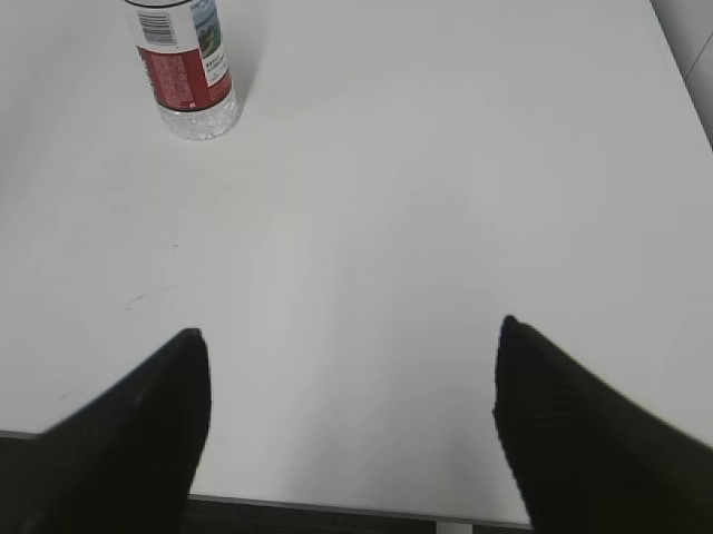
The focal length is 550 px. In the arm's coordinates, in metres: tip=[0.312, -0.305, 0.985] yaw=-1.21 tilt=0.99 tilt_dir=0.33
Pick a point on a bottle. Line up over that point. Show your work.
Bottle: pixel (176, 33)
Where the gripper would land: (328, 503)
Error right in the image: about -0.110 m
Error up in the image: about 0.286 m
Image right, in the arm's axes = (cos(yaw), sin(yaw)) = (cos(-1.21), sin(-1.21)) = (0.353, -0.936)
Image up, in the arm's axes = (-sin(yaw), cos(yaw)) = (0.936, 0.353)
Move = error right * image right + error up * image up = -0.110 * (0.353, -0.936) + 0.286 * (0.936, 0.353) = (0.229, 0.204) m
Goal = tip + move = (0.312, -0.305) + (0.229, 0.204) = (0.541, -0.101) m
Distance to move = sqrt(0.229^2 + 0.204^2) = 0.307 m
Lined up before moving (within 0.02 m)? 0.307 >= 0.02, so no
